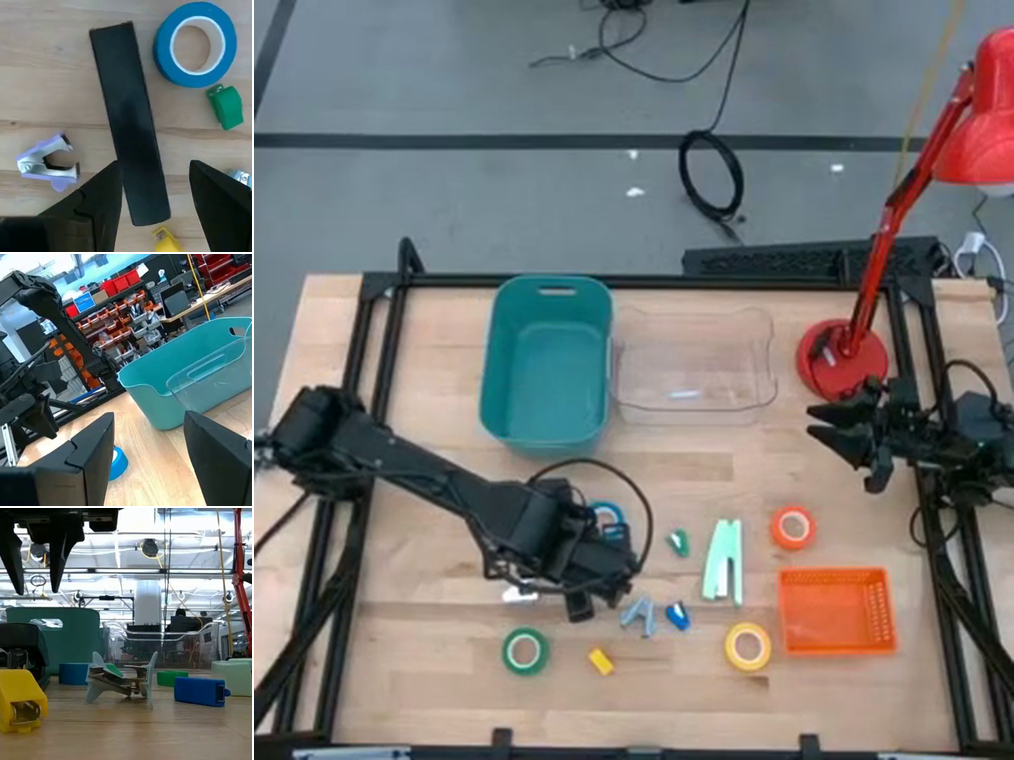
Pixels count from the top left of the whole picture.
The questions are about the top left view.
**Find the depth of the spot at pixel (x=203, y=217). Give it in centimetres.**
8.8 cm

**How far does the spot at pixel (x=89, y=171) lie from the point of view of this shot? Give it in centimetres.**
21.8 cm

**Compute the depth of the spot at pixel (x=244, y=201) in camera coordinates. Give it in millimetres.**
64 mm

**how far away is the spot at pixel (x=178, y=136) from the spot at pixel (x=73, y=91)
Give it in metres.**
0.103 m

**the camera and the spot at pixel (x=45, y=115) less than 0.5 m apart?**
yes

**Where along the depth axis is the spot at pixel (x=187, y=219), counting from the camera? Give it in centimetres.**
23.4 cm

